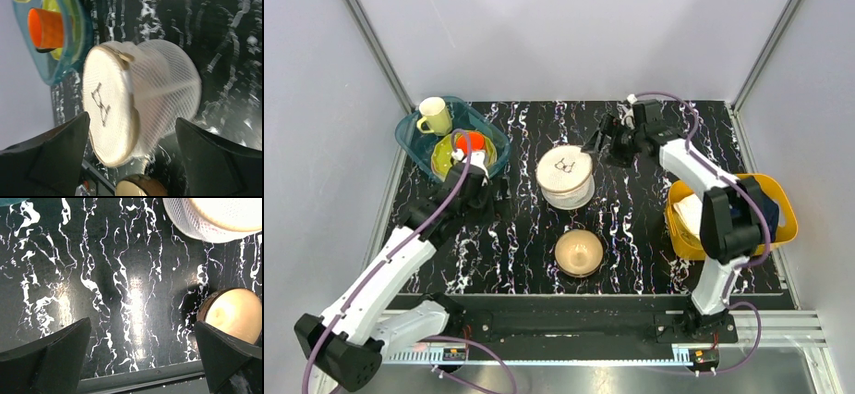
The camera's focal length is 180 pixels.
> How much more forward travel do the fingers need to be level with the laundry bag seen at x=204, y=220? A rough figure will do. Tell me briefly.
14 centimetres or so.
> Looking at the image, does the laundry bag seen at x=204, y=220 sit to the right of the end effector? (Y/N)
Y
